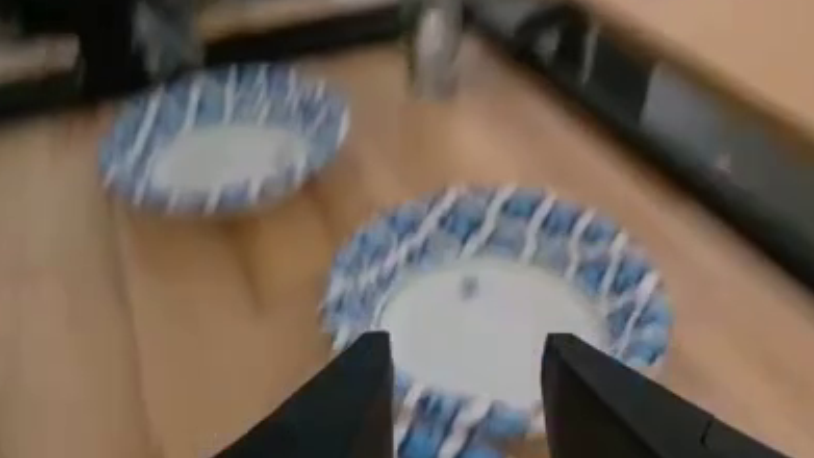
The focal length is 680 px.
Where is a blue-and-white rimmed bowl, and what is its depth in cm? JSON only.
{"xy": [215, 146], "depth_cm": 53.5}
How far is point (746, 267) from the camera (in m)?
0.431
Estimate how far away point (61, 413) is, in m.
0.359
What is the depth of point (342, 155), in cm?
54.1
